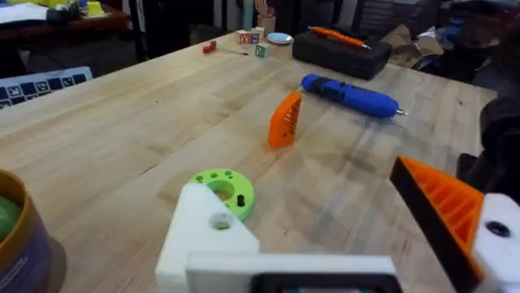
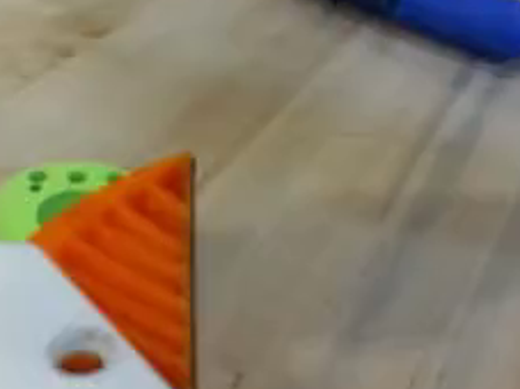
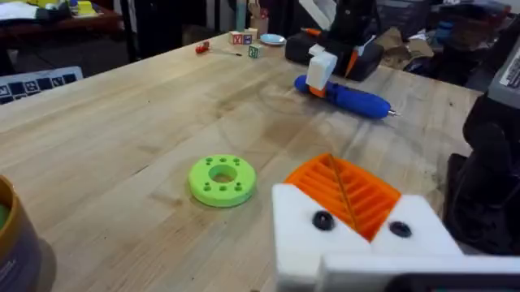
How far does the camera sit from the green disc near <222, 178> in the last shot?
16.3 in
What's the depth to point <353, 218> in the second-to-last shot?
18.0 in
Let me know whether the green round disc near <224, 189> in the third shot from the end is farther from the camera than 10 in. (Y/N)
Y
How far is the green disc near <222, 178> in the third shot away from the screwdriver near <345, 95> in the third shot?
13.1 in
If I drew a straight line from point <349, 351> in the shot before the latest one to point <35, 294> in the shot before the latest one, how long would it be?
10.9 in
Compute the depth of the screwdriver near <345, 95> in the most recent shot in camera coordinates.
23.8 in
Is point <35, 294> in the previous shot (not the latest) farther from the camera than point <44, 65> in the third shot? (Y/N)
N
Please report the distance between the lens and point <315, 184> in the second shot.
18.7 in
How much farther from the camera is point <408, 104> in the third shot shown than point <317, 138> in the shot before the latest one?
6.8 in
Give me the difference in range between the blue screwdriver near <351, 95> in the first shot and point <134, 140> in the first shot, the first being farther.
5.0 in
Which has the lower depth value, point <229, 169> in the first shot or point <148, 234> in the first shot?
point <148, 234> in the first shot
